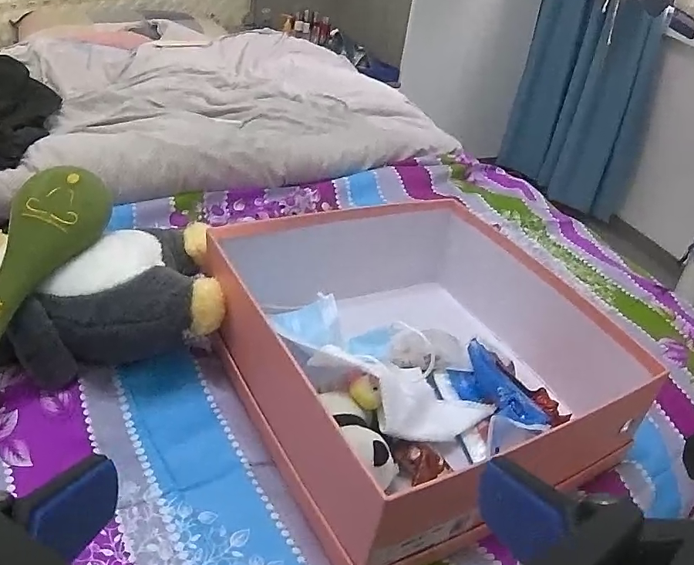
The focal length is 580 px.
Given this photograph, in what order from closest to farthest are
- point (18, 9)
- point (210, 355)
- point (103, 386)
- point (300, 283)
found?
point (103, 386)
point (210, 355)
point (300, 283)
point (18, 9)

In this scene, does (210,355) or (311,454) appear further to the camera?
(210,355)

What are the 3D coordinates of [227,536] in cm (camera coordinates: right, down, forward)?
(-8.7, 18.9, 39.5)

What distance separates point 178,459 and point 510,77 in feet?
7.87

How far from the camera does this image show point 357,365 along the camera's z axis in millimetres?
453

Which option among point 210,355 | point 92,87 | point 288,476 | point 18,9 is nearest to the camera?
point 288,476

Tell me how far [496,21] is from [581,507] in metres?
2.44

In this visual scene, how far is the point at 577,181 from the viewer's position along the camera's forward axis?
2.38m

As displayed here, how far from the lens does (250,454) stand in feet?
1.54

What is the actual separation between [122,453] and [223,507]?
0.10 meters

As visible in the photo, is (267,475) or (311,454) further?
(267,475)

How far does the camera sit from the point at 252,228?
0.57 meters

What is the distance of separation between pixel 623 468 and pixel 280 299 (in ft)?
1.33

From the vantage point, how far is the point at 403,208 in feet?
2.16

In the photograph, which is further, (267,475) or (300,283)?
(300,283)

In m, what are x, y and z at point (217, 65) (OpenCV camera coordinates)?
(-0.280, -0.486, 1.204)

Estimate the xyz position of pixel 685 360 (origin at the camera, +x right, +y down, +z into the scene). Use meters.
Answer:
(0.461, 0.095, 0.680)

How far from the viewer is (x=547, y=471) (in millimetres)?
405

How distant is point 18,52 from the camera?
3.143 ft

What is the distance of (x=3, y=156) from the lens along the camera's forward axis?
0.66 metres

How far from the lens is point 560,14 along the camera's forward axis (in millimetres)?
2217

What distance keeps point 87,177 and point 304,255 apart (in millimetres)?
241

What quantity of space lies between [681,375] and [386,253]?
1.362 feet
